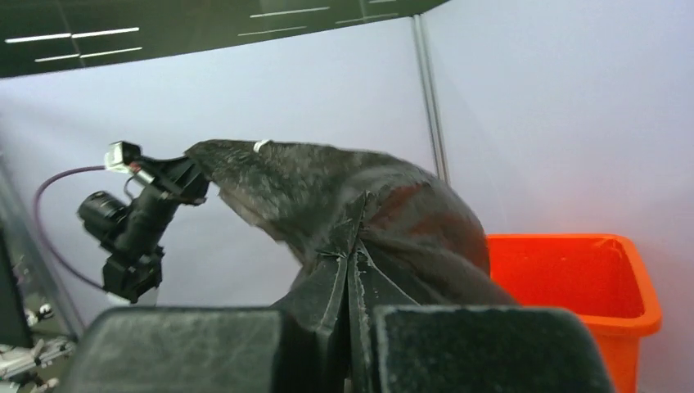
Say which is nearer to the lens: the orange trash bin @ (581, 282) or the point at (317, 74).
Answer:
The orange trash bin @ (581, 282).
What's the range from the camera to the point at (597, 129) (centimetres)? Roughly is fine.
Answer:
Depth: 68 centimetres.
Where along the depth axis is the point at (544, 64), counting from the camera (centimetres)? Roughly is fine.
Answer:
I'd say 73 centimetres.
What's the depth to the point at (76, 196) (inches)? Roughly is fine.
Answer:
About 28 inches from the camera.
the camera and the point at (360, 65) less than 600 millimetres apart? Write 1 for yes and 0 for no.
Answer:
0
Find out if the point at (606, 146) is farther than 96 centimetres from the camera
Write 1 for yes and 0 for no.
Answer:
0
